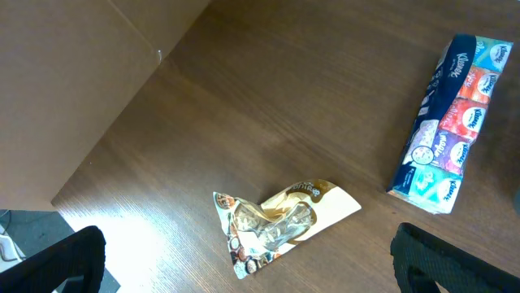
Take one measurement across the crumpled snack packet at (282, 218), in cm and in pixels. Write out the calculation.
Actual span ≈ 19.9 cm
Endpoints: (227, 235), (353, 198)
Apparent span = √((353 - 227)² + (235 - 198)²) = 131 px
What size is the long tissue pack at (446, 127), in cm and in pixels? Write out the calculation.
Actual span ≈ 26.8 cm
Endpoints: (417, 206), (480, 37)
Apparent span = √((480 - 417)² + (206 - 37)²) = 180 px
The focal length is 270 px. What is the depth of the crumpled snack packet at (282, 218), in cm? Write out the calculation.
Depth = focal length · actual span / apparent span = 270 · 19.9 / 131 = 41.0 cm
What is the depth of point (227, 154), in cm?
49.1
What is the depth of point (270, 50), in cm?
53.7
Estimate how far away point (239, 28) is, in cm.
57.2
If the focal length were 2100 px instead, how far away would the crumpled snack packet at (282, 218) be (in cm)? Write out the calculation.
Depth = focal length · actual span / apparent span = 2100 · 19.9 / 131 = 319.0 cm
